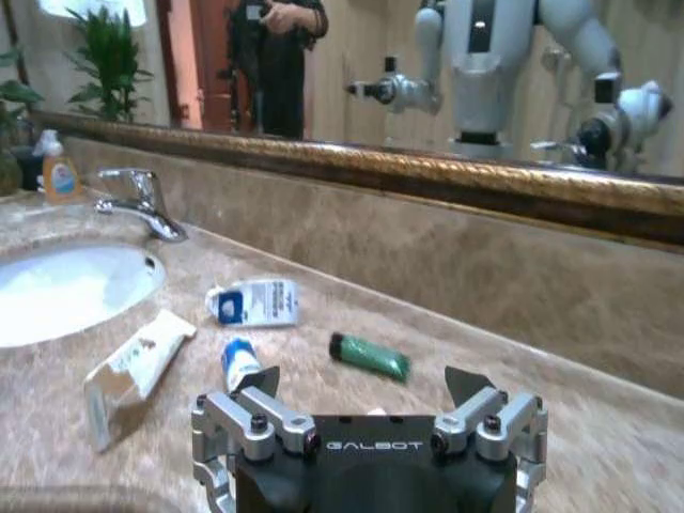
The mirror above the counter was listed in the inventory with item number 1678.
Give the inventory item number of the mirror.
The mirror's inventory item number is 1678.

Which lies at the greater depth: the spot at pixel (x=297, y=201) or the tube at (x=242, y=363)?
spot at pixel (x=297, y=201)

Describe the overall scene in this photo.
A robot's gripper is over a brown marble-look countertop with a white sink basin and a chrome faucet. Several tubes and packages lie scattered on the counter. A gold-framed mirror on the wall reflects a white robot and a person in dark clothing.

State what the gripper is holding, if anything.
Nothing that can be seen

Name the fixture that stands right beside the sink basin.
A chrome faucet

